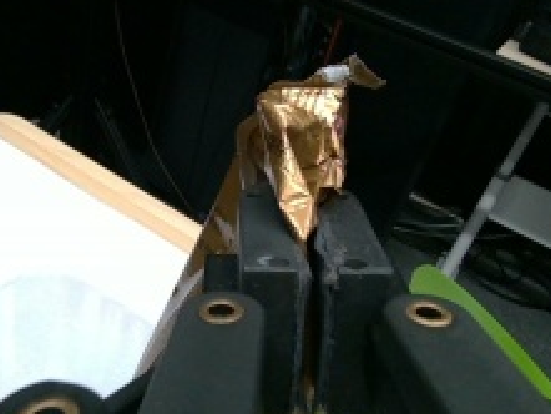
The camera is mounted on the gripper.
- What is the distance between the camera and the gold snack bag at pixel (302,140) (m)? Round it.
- 0.1 m.
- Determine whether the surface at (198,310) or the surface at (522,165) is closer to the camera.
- The surface at (198,310).
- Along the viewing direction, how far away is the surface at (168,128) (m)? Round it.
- 1.5 m.
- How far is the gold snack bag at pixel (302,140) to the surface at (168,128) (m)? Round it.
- 1.4 m.
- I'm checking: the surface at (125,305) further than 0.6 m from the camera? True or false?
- False.
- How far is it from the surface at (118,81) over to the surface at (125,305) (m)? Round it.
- 1.3 m.
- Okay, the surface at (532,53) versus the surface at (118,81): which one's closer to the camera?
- The surface at (532,53).
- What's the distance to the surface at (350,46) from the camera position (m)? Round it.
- 1.7 m.
